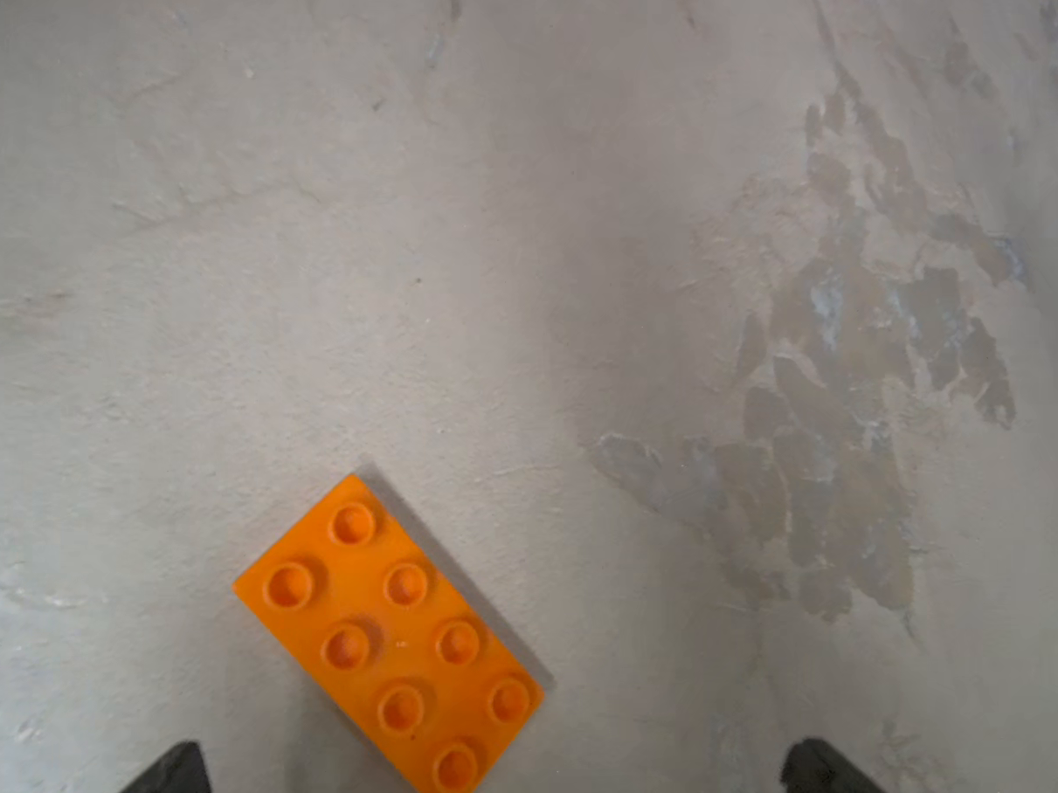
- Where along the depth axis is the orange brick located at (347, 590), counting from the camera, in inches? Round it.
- ~5 inches.
